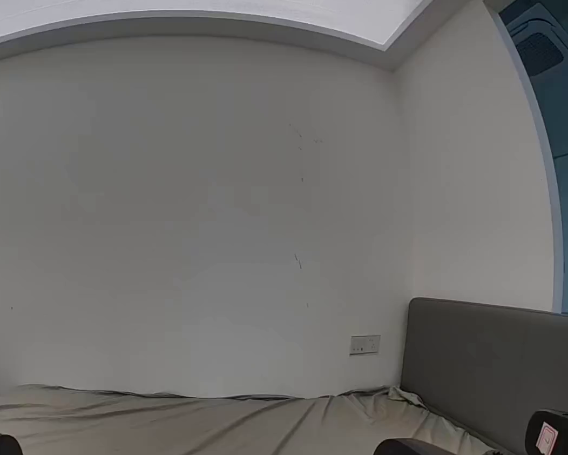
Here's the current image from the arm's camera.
Give the depth of the point at [27, 55] relative to the camera.

It's 118cm away.

Is distance camera to the point at [275, 73] smaller than 79cm?

No

Give an estimate of the distance between the point at [193, 349] and the point at [241, 222].

Approximately 61cm.

If I'm looking through this camera, how far away is the point at [193, 349]?

It's 122cm away.

Measure the point at [27, 55] to the point at [275, 73], straight line.

It comes to 141cm.

If you stretched a string from the point at [271, 285] straight to the point at [26, 347], how long would it be?

About 122cm, straight-line.

